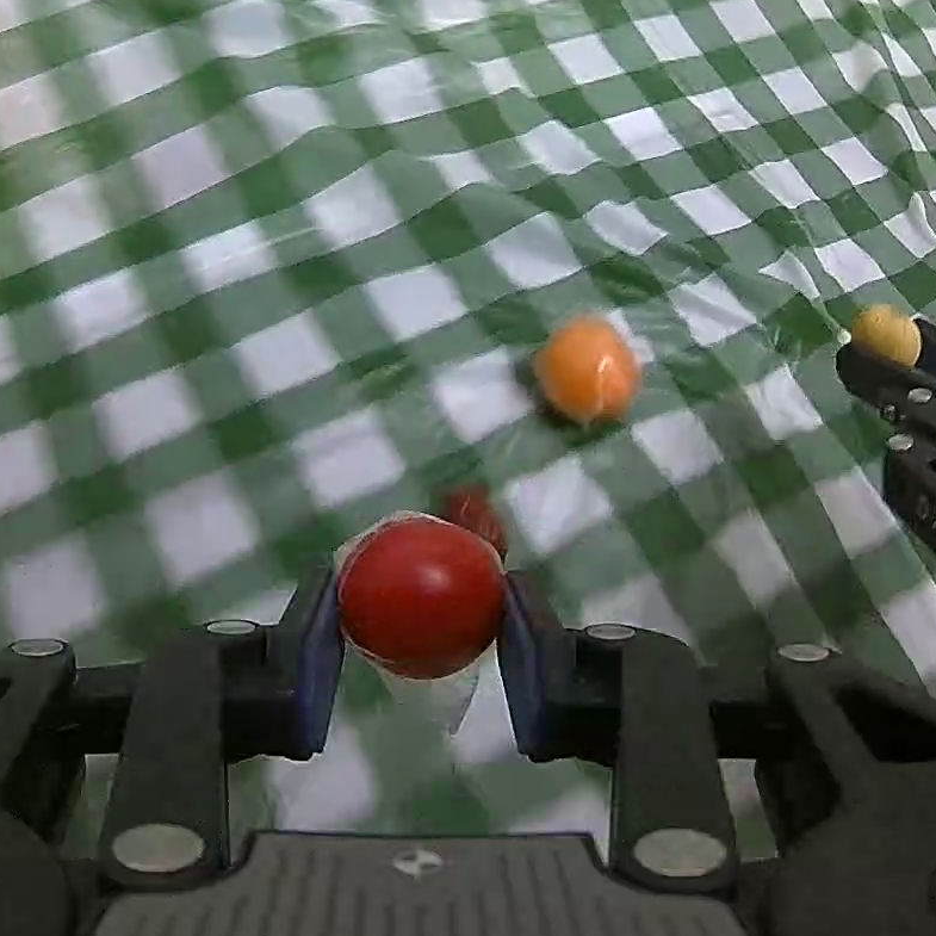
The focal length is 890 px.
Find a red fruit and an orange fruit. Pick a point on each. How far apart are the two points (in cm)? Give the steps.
Red fruit: at (422, 596), depth ≈ 13.6 cm
Orange fruit: at (586, 370), depth ≈ 33.3 cm
Gap in the image plane ≈ 7.2 cm
Depth gap = 33.3 − 13.6 = 19.7 cm
Total distance = √(gap in the image plane² + depth gap²) = √(7.2² + 19.7²) = 21.0 cm
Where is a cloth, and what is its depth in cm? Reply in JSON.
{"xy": [94, 117], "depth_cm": 39.4}
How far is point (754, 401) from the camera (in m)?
0.359
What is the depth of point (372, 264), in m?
0.389
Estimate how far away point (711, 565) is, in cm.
31.0
